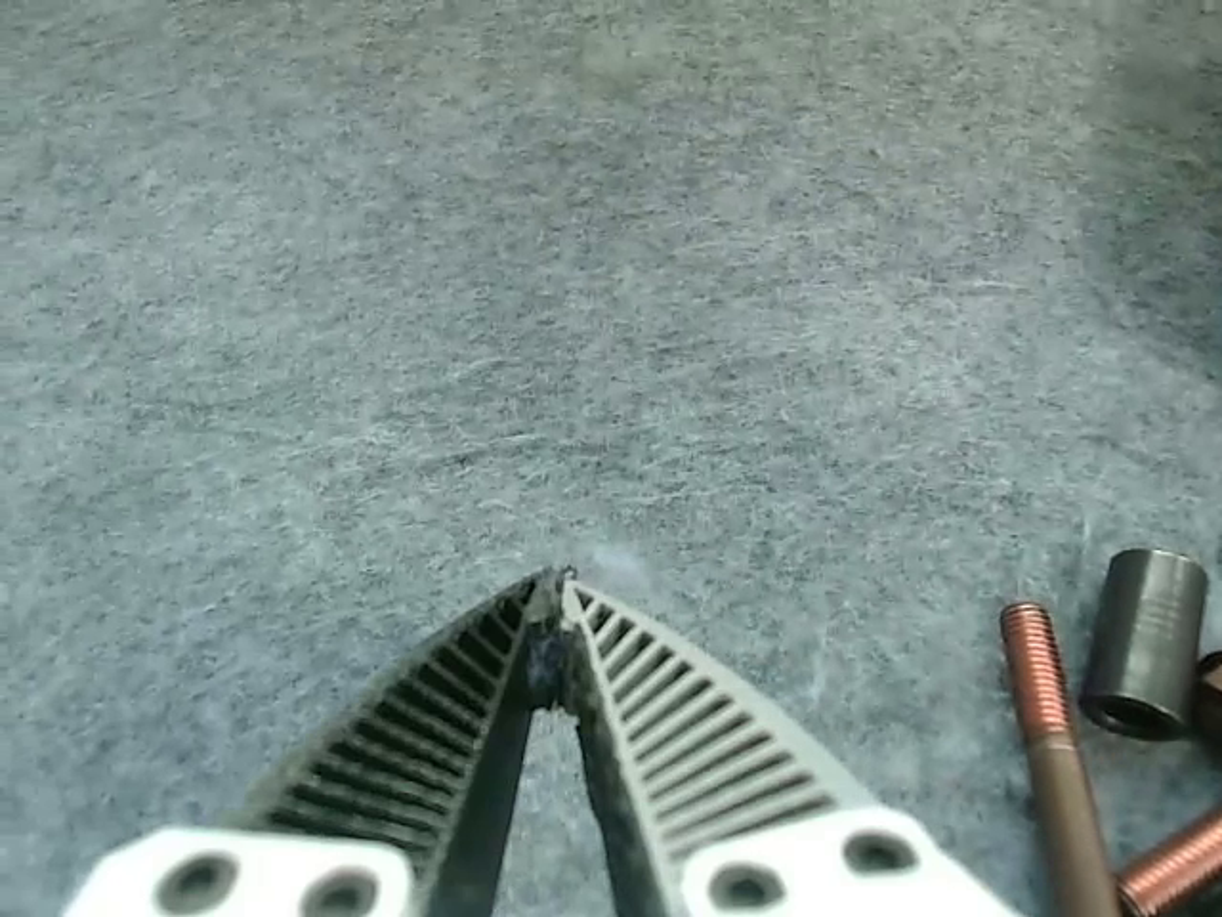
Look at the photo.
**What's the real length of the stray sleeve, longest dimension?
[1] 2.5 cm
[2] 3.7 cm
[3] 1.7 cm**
2

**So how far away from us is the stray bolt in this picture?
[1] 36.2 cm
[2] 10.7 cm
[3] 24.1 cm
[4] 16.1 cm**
4

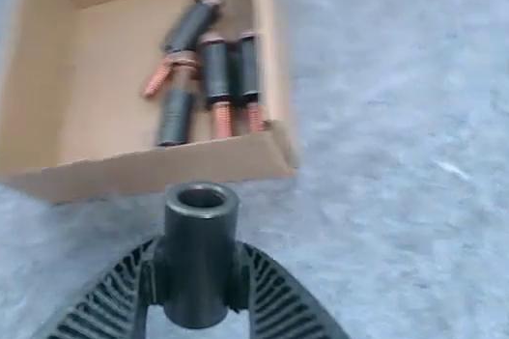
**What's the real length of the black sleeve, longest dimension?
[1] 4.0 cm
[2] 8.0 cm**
1

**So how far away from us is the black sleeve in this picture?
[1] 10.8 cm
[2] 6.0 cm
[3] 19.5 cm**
1

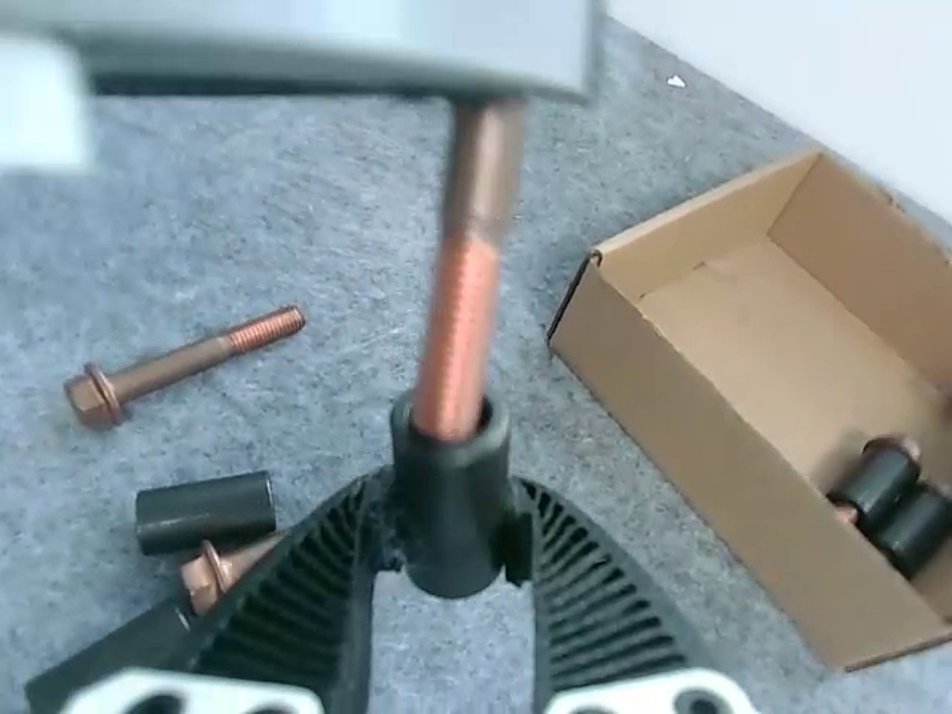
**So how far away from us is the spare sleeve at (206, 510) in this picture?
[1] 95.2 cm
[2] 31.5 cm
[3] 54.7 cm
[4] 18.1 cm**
4

